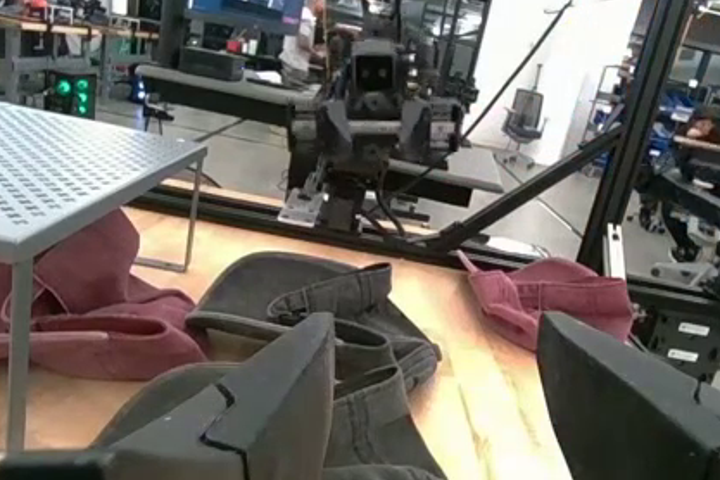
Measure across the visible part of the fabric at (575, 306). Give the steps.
True span ≈ 16.2 cm
Edges: (479, 300), (631, 310)
Span in the image = √((631 - 479)² + (310 - 300)²) = 152 px
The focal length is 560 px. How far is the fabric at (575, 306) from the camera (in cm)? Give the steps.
Distance = focal length × true span / span in the image = 560 × 16.2 / 152 = 59.7 cm
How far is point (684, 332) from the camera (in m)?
0.836
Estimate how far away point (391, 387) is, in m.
0.356
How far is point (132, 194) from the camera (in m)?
0.382
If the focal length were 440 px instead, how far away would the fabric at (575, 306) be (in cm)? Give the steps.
Distance = focal length × true span / span in the image = 440 × 16.2 / 152 = 46.9 cm
